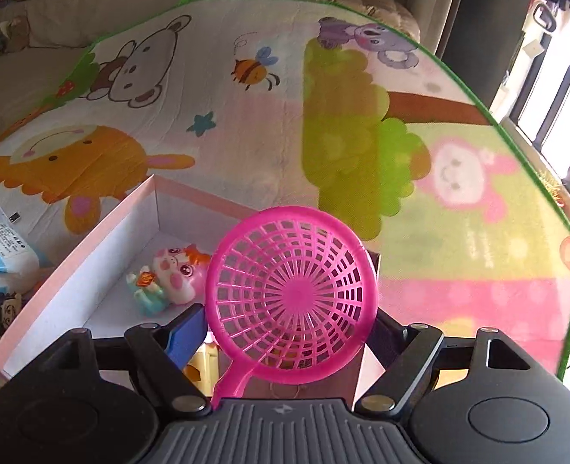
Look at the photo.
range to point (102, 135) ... 41.4 cm
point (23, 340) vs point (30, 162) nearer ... point (23, 340)
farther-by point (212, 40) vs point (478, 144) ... 13.0 cm
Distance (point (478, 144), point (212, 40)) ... 42.3 cm
